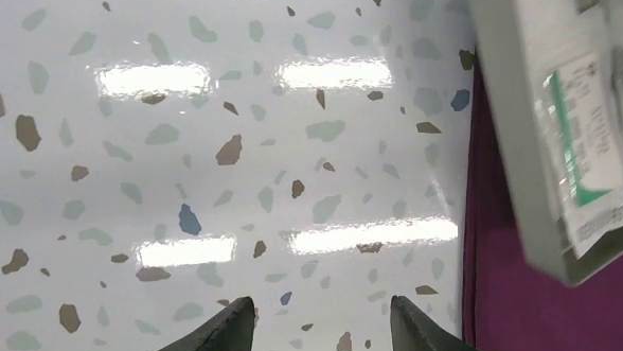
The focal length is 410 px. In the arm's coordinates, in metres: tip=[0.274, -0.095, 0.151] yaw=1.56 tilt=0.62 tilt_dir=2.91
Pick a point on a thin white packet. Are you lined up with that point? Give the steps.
Thin white packet: at (599, 195)
Where the gripper would land if it went straight down: (298, 222)
Gap right in the picture ~ 0.172 m
Gap up in the picture ~ 0.025 m
Picture right, in the arm's axes = (cos(yaw), sin(yaw)) = (cos(1.56), sin(1.56)) = (0.011, 1.000)
Picture up, in the arm's axes = (-sin(yaw), cos(yaw)) = (-1.000, 0.011)
Move = gap right * picture right + gap up * picture up = 0.172 * (0.011, 1.000) + 0.025 * (-1.000, 0.011) = (-0.023, 0.172) m
New position = tip + move = (0.274, -0.095) + (-0.023, 0.172) = (0.251, 0.077) m
Length of the move = sqrt((-0.023)**2 + 0.172**2) = 0.174 m
Lined up (within 0.02 m)? 0.174 >= 0.02, so no
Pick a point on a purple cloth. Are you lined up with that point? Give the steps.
Purple cloth: at (608, 330)
Where the gripper would land if it went straight down: (298, 222)
Gap right in the picture ~ 0.261 m
Gap up in the picture ~ -0.101 m
Picture right, in the arm's axes = (cos(yaw), sin(yaw)) = (cos(1.56), sin(1.56)) = (0.011, 1.000)
Picture up, in the arm's axes = (-sin(yaw), cos(yaw)) = (-1.000, 0.011)
Move = gap right * picture right + gap up * picture up = 0.261 * (0.011, 1.000) + (-0.101) * (-1.000, 0.011) = (0.104, 0.260) m
New position = tip + move = (0.274, -0.095) + (0.104, 0.260) = (0.378, 0.165) m
Length of the move = sqrt(0.104**2 + 0.260**2) = 0.280 m
Lined up (within 0.02 m)? 0.280 >= 0.02, so no
